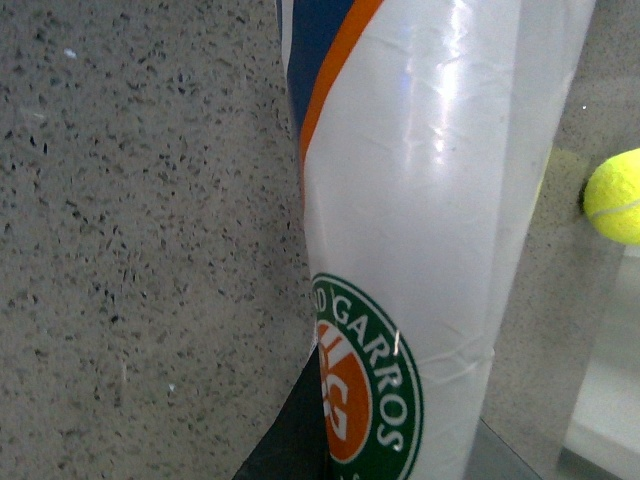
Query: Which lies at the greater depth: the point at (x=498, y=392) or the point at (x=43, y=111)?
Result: point at (x=498, y=392)
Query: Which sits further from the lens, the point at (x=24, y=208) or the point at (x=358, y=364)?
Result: point at (x=24, y=208)
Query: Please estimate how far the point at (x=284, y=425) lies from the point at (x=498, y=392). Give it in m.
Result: 0.266
